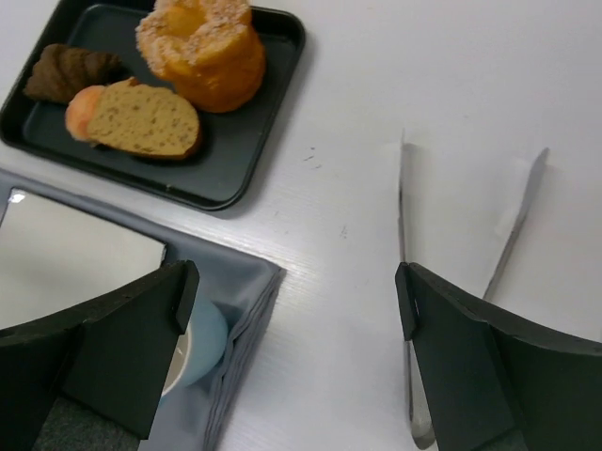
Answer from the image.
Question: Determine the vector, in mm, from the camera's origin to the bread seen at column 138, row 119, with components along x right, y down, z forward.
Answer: (-180, -109, 387)

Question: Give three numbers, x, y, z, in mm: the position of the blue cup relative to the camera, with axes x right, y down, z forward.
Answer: (-81, 94, 277)

